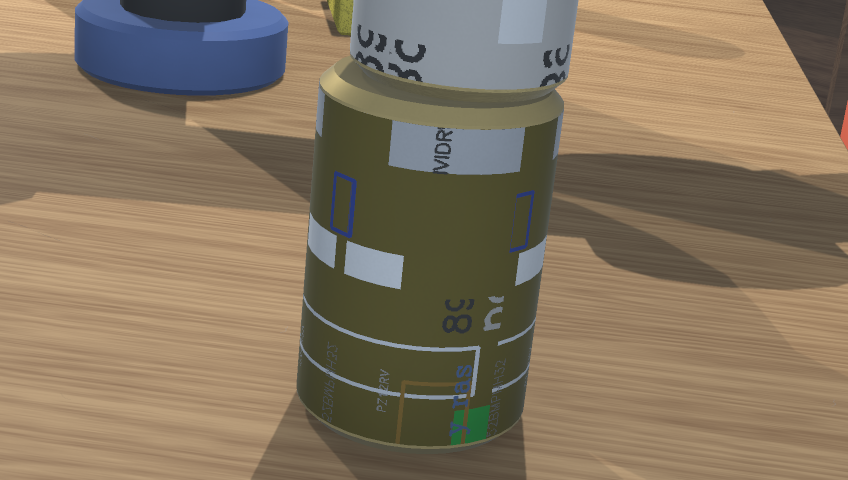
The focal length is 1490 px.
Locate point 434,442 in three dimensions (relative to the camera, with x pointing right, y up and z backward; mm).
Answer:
(3, -61, -450)

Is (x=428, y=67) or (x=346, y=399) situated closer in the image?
(x=428, y=67)

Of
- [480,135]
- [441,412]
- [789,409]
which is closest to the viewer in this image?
[480,135]

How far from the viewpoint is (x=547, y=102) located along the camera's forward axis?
0.435 metres

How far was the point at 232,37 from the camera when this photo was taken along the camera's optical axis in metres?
0.797

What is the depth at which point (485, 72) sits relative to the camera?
417 mm

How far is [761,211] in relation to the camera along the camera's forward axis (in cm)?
71.1

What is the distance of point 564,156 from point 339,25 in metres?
0.257

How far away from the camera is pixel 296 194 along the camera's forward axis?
0.668 metres

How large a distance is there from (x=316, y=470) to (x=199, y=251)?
175mm

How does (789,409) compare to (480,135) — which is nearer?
(480,135)

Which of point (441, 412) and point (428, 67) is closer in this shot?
point (428, 67)

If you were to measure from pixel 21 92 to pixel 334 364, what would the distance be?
0.389m

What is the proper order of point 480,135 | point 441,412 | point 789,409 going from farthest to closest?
point 789,409, point 441,412, point 480,135

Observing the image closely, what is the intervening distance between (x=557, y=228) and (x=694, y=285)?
0.075 m

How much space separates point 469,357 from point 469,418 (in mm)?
21

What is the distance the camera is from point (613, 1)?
1166mm

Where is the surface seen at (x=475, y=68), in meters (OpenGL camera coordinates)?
(0.014, 0.048, -0.416)

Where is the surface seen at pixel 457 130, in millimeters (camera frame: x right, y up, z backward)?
(9, 30, -415)

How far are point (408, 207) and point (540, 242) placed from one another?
1.92 inches

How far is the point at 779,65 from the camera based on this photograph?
1.011 m

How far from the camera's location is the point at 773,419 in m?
0.502

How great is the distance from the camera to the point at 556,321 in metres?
0.562
